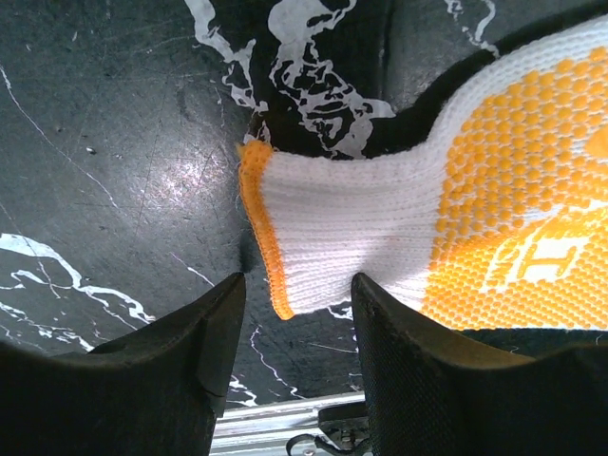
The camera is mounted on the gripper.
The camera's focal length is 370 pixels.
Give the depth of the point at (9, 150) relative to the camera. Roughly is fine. 12 centimetres
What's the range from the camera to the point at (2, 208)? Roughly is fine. 13 centimetres
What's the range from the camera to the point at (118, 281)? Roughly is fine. 16 centimetres
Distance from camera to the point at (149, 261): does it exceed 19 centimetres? no
